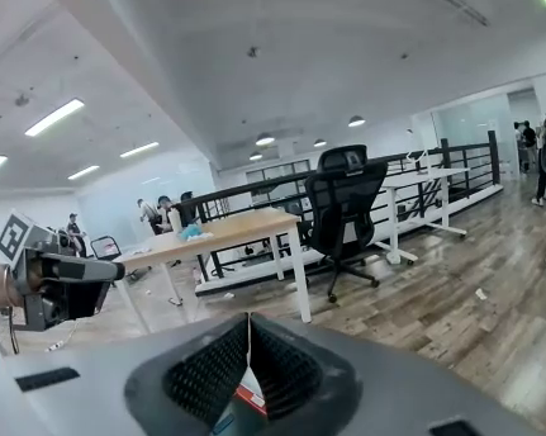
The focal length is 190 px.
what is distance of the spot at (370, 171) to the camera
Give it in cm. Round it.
104cm
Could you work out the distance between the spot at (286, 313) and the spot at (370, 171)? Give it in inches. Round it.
45in
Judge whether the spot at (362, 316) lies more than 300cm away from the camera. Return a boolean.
False
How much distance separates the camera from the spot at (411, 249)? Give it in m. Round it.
1.87m
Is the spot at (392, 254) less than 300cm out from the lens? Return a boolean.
True
